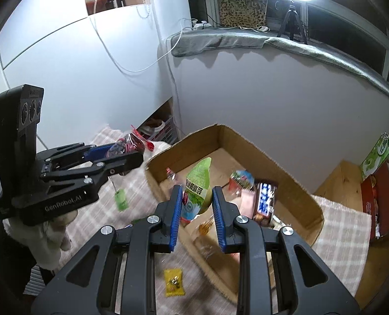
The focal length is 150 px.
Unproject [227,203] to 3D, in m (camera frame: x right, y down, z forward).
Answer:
(0.022, 0.031, 0.096)

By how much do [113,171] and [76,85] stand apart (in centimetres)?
42.0

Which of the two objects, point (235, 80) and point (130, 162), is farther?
point (235, 80)

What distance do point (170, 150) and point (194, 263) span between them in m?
0.19

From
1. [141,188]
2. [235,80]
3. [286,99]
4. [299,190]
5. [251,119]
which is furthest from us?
[251,119]

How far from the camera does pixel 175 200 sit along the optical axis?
99 mm

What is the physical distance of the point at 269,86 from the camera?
49.6cm

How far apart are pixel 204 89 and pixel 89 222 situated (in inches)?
26.43

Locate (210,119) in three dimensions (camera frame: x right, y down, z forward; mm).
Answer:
(85, -197, 782)

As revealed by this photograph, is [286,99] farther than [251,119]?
No

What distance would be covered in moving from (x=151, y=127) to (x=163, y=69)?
0.33m

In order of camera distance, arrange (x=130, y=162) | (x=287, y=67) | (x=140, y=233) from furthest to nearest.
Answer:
(x=287, y=67) > (x=130, y=162) > (x=140, y=233)

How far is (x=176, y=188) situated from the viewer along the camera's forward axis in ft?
0.38

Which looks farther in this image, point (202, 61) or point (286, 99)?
point (202, 61)

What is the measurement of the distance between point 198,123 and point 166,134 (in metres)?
0.20

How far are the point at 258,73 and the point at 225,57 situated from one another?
0.14 meters

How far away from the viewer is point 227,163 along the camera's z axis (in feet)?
0.98

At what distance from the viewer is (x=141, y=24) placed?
41.7 centimetres

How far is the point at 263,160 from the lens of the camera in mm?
235

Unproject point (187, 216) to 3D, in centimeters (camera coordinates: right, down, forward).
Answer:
(-0.6, 4.6, 11.5)

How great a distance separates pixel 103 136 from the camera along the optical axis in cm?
42.1

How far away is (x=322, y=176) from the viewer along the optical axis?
2.101ft

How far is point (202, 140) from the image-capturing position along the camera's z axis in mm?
296
